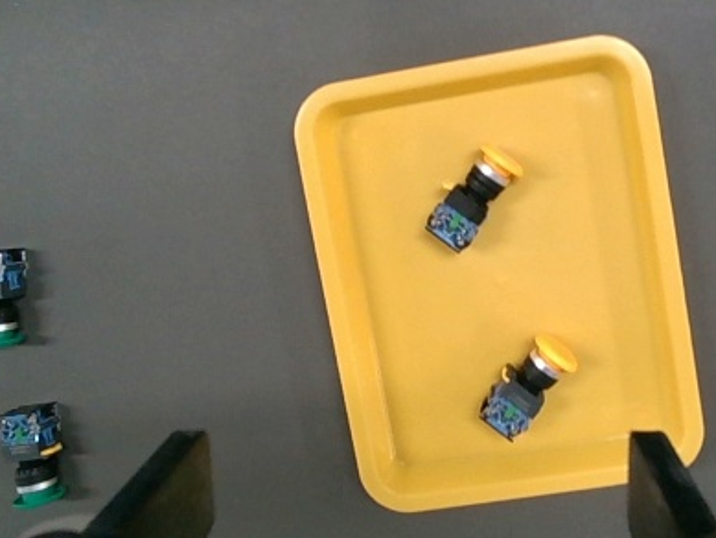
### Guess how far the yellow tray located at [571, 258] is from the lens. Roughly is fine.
Roughly 22 in from the viewpoint.

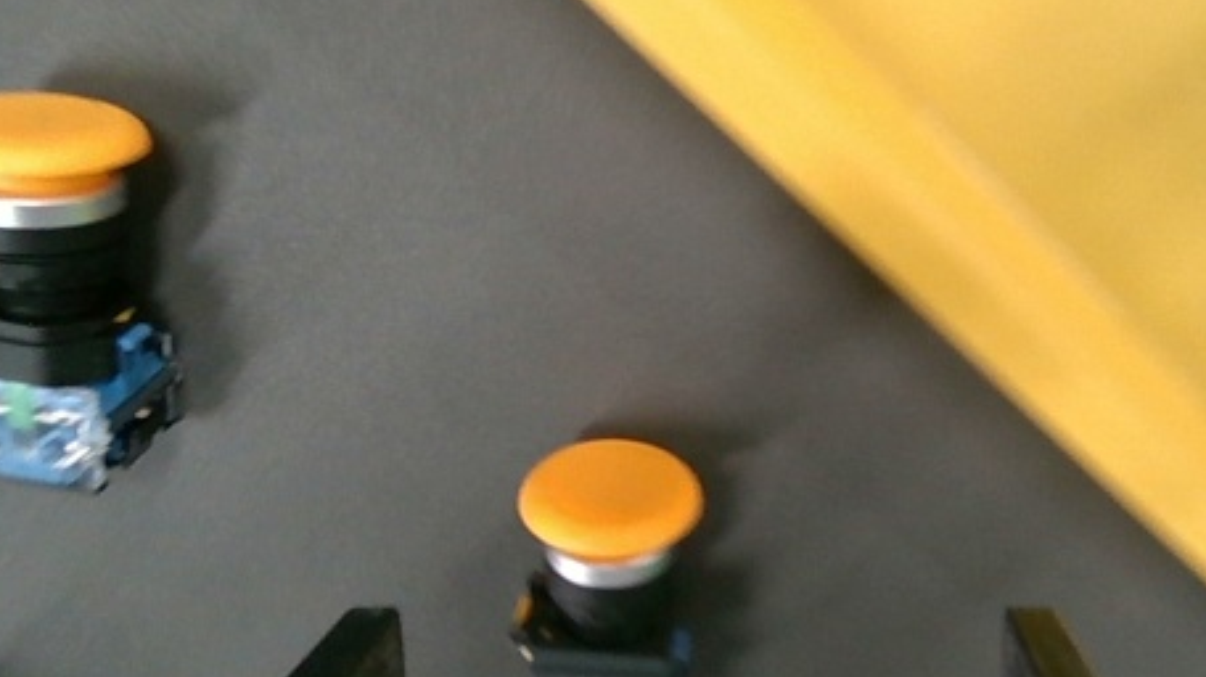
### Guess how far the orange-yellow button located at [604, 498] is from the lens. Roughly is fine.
Roughly 9 in from the viewpoint.

